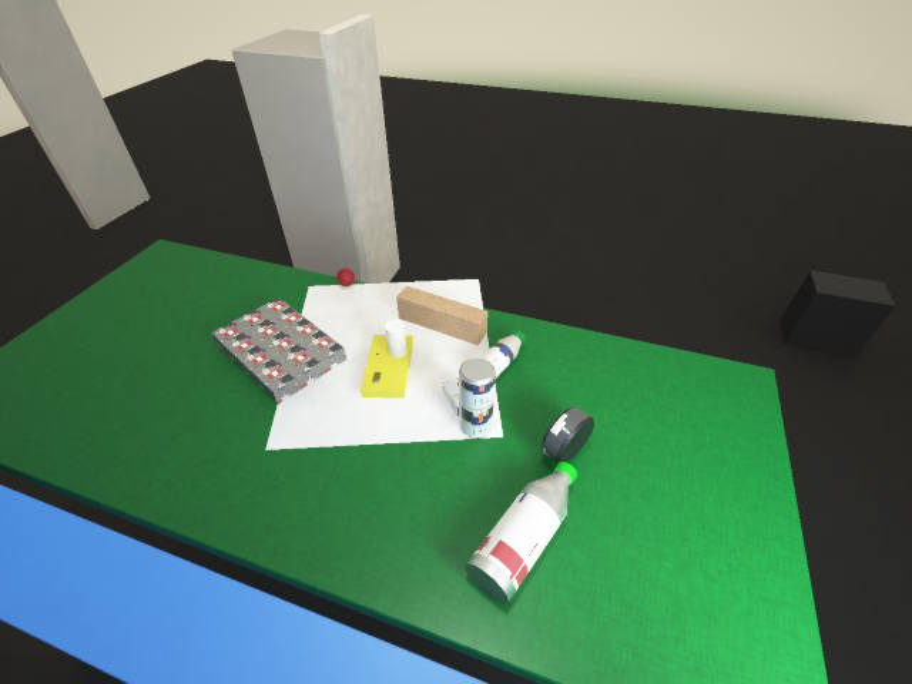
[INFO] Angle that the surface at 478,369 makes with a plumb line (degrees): 90°
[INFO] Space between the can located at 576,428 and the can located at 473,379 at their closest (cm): 8.7cm
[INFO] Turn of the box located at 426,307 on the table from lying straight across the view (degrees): 27°
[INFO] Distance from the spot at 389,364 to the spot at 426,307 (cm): 13.6cm
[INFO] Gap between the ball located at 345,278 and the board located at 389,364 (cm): 18.2cm
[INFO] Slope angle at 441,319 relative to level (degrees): 89°
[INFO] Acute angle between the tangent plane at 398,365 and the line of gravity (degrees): 89°
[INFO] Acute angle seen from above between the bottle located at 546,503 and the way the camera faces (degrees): 39°
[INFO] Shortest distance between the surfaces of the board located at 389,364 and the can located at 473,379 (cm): 10.6cm
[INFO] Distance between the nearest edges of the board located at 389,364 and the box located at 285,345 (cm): 4.4cm
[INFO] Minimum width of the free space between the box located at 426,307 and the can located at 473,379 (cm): 16.1cm
